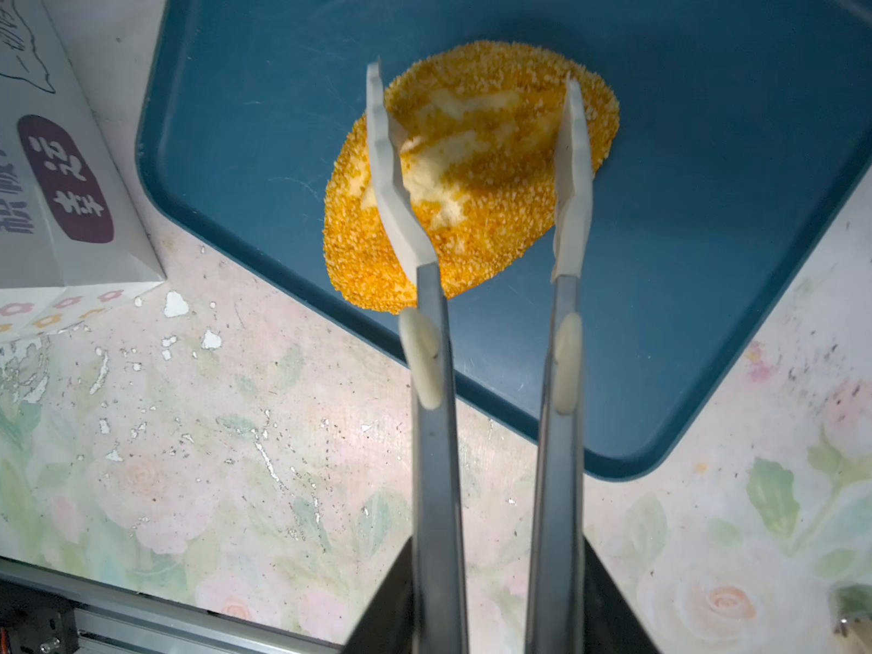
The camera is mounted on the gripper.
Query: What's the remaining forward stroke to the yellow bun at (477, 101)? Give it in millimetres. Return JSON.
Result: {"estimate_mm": 112}
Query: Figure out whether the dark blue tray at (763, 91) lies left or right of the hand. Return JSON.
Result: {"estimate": "right"}
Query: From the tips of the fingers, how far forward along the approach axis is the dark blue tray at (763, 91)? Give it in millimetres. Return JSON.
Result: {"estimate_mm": 160}
